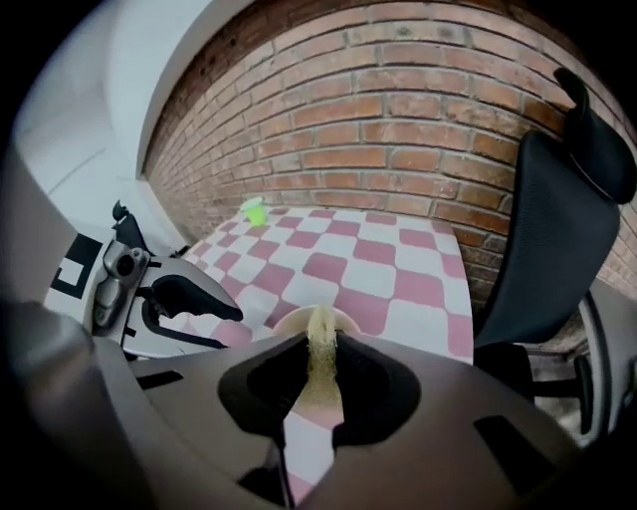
The 3D distance between pixel x=345, y=223 and pixel x=324, y=344 comes to 35.4cm.
The 3D distance between pixel x=364, y=307 and pixel x=370, y=136 comes to 37.6cm.
The 3D distance between pixel x=409, y=325 and pixel x=277, y=228 comes to 42.1cm.
